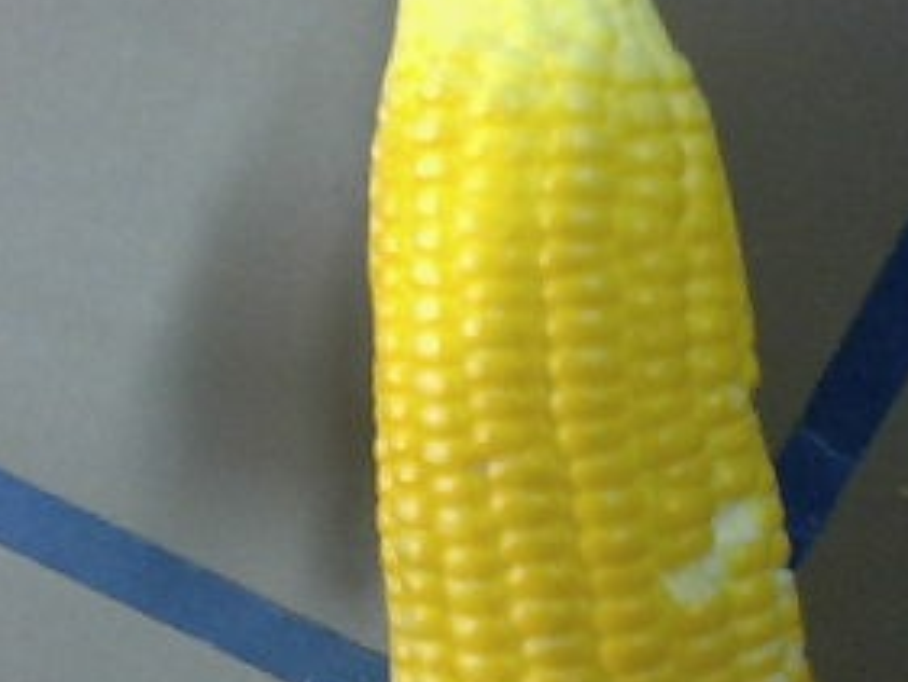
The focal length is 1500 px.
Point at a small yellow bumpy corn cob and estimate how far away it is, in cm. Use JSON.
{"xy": [602, 673], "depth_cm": 15.7}
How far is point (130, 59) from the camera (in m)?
0.193
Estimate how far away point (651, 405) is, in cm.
15.6
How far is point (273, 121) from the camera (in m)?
0.194
